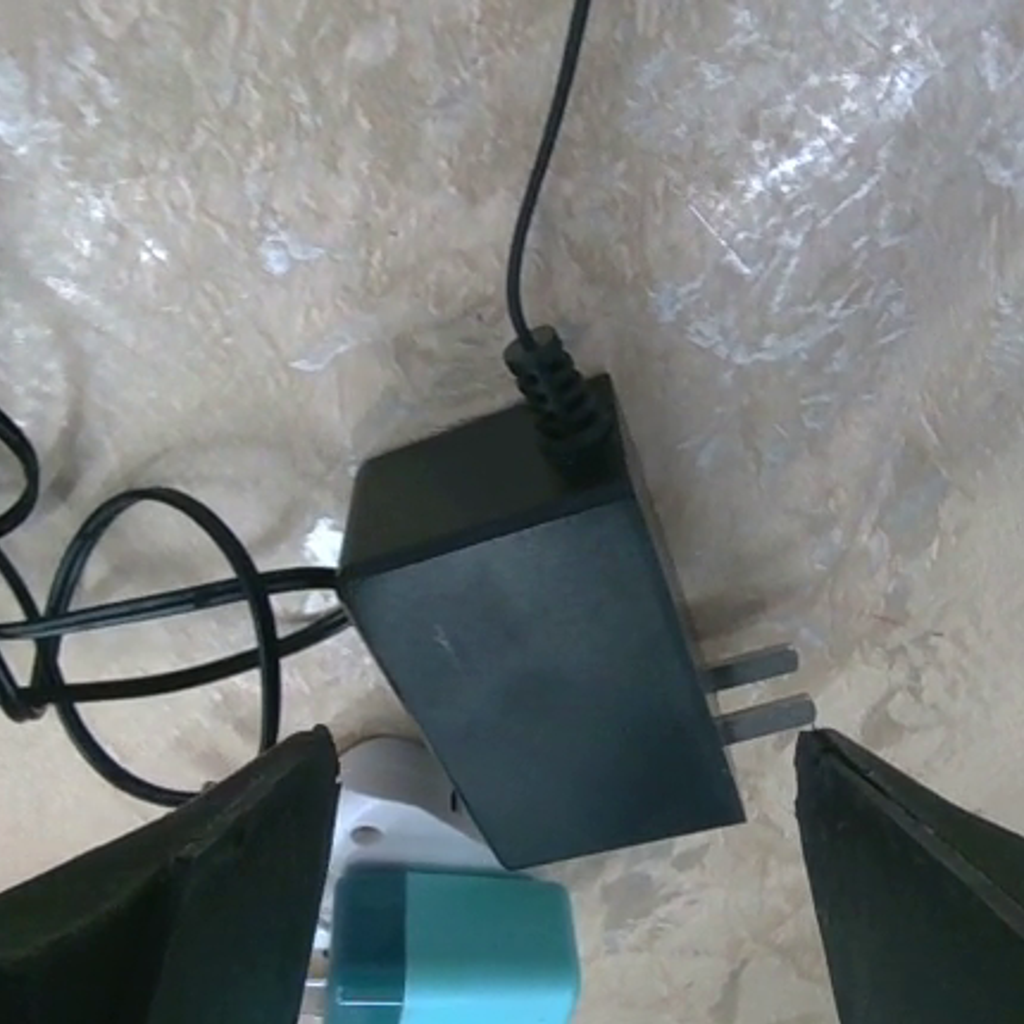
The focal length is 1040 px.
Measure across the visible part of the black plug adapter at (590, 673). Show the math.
True size ≈ 7.7 cm
Opposite edges: (432, 437), (695, 830)
Apparent size = √((695 − 432)² + (830 − 437)²) = 473 px
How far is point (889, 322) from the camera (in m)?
0.15
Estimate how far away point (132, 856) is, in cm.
9.7
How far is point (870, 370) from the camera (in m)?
0.16
